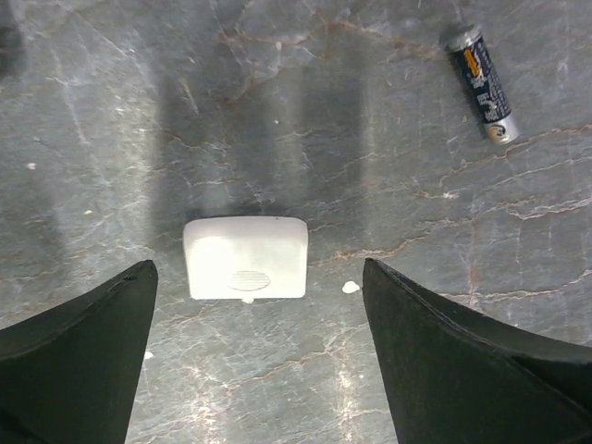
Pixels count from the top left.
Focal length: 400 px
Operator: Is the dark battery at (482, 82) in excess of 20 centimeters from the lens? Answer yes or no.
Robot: No
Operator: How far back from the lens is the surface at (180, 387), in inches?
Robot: 7.5 inches
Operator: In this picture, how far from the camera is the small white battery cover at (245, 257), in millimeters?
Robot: 158 millimeters
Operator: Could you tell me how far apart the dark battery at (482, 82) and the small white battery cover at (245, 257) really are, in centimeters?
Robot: 10.4 centimeters
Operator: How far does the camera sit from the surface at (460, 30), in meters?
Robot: 0.140 meters
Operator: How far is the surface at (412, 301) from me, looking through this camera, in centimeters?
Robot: 10.4 centimeters
